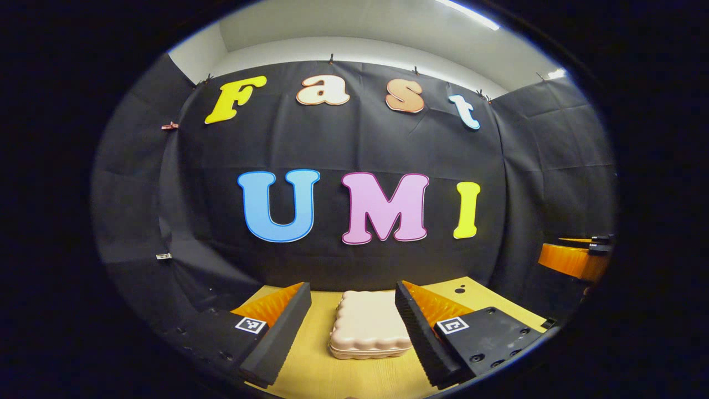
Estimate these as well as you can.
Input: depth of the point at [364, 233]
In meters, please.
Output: About 0.692 meters from the camera.
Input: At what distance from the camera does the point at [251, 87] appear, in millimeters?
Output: Roughly 597 millimeters from the viewpoint.
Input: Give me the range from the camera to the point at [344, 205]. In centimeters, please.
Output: 68.4 centimeters, roughly.
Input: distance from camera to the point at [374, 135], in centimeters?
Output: About 70.5 centimeters.
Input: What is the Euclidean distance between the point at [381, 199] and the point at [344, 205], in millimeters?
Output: Approximately 149 millimeters.
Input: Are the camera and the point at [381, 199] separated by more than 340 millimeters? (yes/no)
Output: yes
